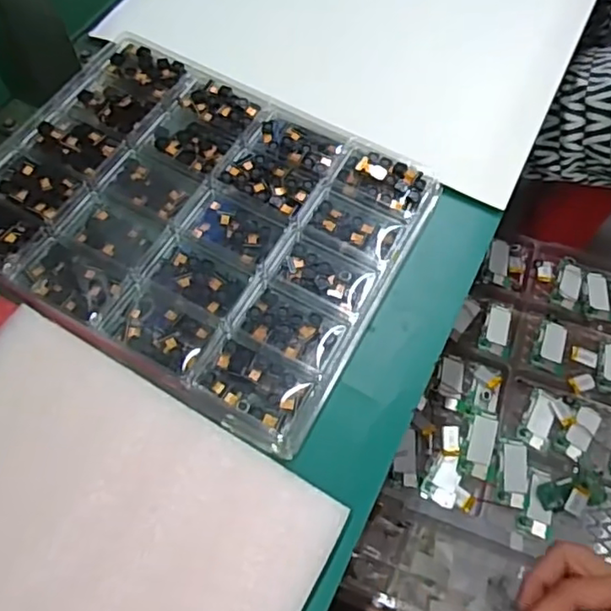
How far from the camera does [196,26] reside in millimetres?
474

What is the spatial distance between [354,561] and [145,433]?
0.601 metres

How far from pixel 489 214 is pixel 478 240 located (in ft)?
0.075

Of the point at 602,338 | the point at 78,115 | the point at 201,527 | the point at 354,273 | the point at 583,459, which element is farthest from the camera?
the point at 602,338

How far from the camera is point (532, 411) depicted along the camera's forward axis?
0.714 metres

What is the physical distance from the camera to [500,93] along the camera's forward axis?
0.482m

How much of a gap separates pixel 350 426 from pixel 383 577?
0.565 meters

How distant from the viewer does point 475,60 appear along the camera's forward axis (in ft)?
1.648

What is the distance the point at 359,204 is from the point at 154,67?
0.614 ft

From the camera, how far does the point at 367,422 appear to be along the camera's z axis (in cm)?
35.6

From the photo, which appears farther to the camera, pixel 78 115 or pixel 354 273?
pixel 78 115

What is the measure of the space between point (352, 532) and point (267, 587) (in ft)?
0.180

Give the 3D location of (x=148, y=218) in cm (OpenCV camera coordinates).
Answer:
(-10.2, -5.7, 39.8)

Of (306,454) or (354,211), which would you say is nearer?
(306,454)

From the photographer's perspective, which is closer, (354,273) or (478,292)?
(354,273)

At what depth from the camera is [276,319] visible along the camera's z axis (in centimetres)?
37.1

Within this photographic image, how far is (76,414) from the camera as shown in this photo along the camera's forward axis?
32.5 cm

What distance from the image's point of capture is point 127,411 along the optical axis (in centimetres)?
33.0

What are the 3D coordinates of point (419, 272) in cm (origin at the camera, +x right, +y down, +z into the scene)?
(7.5, -2.2, 39.9)

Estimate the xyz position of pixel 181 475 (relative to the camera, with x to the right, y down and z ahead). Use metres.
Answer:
(-0.063, 0.086, 0.323)

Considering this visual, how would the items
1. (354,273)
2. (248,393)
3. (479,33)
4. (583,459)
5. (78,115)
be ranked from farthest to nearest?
1. (583,459)
2. (479,33)
3. (78,115)
4. (354,273)
5. (248,393)

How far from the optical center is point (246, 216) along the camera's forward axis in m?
0.398

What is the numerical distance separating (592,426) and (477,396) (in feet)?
0.433
